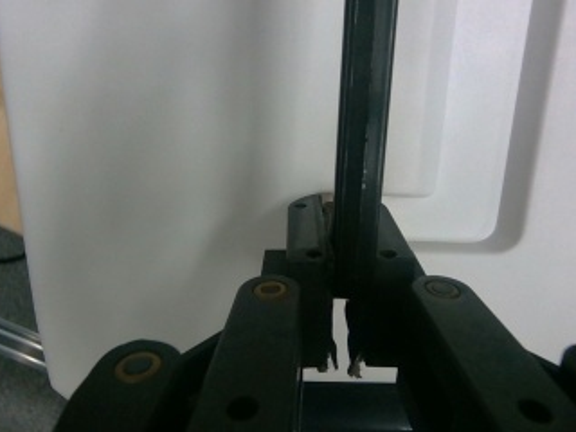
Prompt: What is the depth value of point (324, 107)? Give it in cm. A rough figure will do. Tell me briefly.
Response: That's 14cm.

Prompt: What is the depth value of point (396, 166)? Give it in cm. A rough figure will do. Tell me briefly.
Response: That's 16cm.

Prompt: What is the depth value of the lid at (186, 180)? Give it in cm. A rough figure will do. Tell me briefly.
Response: That's 15cm.

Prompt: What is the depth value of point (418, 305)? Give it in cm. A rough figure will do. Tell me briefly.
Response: That's 7cm.

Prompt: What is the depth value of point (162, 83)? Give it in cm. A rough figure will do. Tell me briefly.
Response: That's 14cm.

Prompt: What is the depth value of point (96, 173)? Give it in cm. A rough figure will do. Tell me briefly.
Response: That's 15cm.

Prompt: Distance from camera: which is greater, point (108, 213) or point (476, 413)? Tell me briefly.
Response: That's point (108, 213).

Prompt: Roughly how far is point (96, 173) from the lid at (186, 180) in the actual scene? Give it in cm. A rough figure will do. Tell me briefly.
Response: Close to 3cm.

